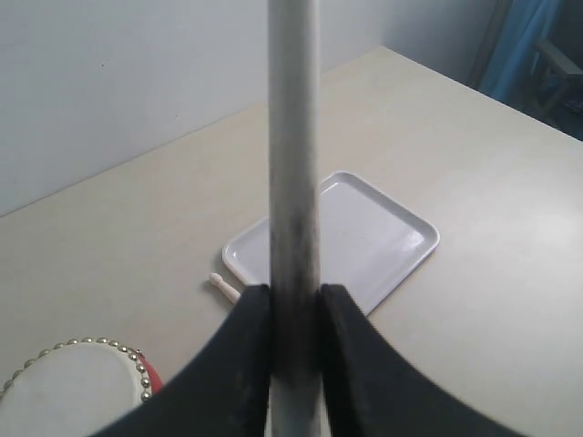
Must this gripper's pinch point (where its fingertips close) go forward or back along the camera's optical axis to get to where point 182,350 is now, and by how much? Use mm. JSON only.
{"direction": "forward", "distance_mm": 379}

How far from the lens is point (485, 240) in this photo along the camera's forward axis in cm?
63.3

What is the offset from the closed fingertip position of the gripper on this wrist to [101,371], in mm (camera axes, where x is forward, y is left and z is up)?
(250, 155, -111)

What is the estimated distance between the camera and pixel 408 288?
570 millimetres

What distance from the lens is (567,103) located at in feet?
4.24

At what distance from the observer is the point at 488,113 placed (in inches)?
34.19

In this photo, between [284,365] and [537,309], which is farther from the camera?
[537,309]

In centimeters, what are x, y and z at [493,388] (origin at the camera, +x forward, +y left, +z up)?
(48.3, -21.7, -20.4)

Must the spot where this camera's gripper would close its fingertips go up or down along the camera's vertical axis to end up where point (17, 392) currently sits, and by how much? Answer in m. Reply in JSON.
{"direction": "down", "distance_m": 0.121}

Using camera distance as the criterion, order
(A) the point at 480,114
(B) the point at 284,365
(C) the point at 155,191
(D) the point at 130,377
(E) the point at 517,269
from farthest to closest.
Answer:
1. (A) the point at 480,114
2. (C) the point at 155,191
3. (E) the point at 517,269
4. (D) the point at 130,377
5. (B) the point at 284,365

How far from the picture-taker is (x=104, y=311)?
1.738 ft

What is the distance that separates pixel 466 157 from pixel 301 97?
72.8 centimetres

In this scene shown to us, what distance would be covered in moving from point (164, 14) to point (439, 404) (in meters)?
0.65

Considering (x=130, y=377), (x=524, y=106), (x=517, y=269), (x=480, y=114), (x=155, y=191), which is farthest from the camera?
(x=524, y=106)

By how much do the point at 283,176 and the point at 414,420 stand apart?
0.06 metres

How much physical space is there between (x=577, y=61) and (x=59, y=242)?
4.969ft

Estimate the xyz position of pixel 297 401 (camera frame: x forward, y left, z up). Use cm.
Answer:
(10.7, -0.2, -4.8)

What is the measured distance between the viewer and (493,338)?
526mm

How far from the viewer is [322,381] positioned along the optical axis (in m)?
0.11

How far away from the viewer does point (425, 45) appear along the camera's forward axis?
1178 millimetres

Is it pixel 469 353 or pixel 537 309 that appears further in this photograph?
pixel 537 309

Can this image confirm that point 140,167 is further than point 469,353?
Yes

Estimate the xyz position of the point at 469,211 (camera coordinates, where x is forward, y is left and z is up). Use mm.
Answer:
(674, -269, -21)

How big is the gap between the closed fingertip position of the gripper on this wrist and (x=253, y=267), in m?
0.47

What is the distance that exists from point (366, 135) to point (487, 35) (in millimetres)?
789

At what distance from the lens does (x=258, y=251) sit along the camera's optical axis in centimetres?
59.9

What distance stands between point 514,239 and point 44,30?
66.4cm
